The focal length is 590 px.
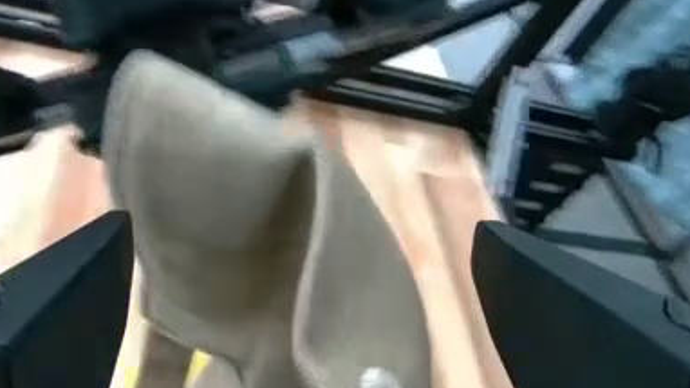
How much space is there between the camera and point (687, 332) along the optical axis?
2.89 inches

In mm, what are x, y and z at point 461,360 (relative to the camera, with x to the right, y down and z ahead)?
(103, 149, 557)

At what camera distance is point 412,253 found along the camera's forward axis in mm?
617

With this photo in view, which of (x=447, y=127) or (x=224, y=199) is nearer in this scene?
(x=224, y=199)

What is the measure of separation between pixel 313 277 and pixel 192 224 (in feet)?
0.102

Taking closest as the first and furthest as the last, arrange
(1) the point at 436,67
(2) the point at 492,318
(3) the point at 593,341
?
(3) the point at 593,341, (2) the point at 492,318, (1) the point at 436,67

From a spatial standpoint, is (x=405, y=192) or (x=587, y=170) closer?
(x=405, y=192)

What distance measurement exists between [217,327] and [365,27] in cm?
11.8

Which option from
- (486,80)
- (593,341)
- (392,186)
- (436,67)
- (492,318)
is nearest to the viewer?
(593,341)

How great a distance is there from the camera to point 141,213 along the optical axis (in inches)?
4.31

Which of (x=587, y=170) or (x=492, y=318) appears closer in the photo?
(x=492, y=318)

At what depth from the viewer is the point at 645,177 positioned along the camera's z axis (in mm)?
2834

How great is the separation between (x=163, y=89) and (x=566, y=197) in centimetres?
92.5

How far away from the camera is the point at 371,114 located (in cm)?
74.2

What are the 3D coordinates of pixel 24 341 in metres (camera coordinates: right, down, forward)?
(-0.035, 0.016, 0.062)

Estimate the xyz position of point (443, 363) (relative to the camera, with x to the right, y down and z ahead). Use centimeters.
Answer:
(8.5, 15.0, 54.7)

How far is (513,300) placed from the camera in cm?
9.9

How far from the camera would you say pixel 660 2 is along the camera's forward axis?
9.106 feet

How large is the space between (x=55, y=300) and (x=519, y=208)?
36.63 inches

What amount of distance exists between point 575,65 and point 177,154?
3525 millimetres

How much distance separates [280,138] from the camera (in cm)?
9.4

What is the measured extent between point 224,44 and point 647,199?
2.978 m

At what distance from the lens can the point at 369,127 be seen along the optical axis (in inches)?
28.51
